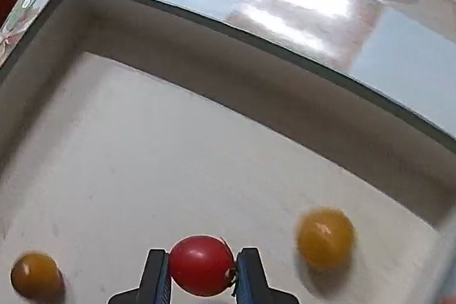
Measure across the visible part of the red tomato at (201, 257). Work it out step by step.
Physical span ≈ 1.9 cm
Edge pixels: (201, 235), (201, 296)
Span in pixels = 296 - 235 = 61 px
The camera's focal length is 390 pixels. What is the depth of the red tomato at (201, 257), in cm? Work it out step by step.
Distance = focal length · physical span / span in pixels = 390 · 1.9 / 61 = 12.1 cm
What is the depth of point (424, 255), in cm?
13.5
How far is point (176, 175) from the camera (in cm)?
17.1
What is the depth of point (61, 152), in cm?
18.9
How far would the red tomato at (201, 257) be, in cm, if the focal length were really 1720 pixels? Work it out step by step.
Distance = focal length · physical span / span in pixels = 1720 · 1.9 / 61 = 53.6 cm
